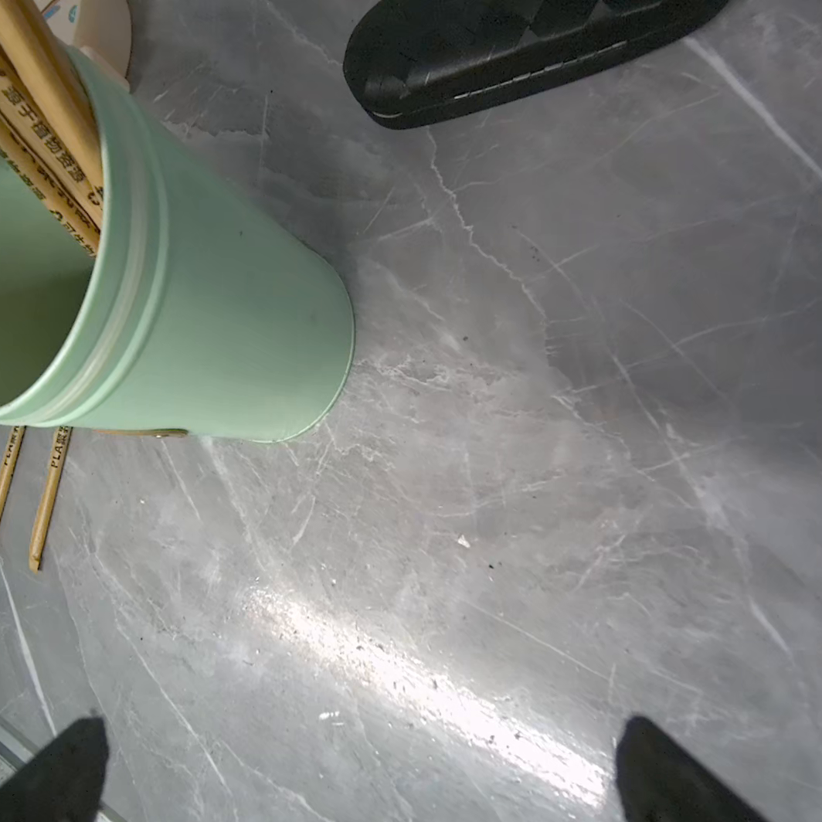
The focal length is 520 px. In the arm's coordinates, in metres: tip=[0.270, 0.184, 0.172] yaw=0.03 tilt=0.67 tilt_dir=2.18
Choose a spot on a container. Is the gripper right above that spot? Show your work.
Container: pixel (191, 333)
Where the gripper would land: (483, 597)
Offset right in the image ≈ -0.070 m
Offset up in the image ≈ 0.091 m
Image right, in the arm's axes = (cos(yaw), sin(yaw)) = (cos(0.03), sin(0.03)) = (1.000, 0.030)
Image up, in the arm's axes = (-sin(yaw), cos(yaw)) = (-0.030, 1.000)
Move = offset right × image right + offset up × image up = -0.070 × (1.000, 0.030) + 0.091 × (-0.030, 1.000) = (-0.073, 0.089) m
Target = tip + move = (0.270, 0.184) + (-0.073, 0.089) = (0.197, 0.273) m
Distance to move = √((-0.073)² + 0.089²) = 0.115 m
Lined up (within 0.02 m)? 0.115 ≥ 0.02, so no
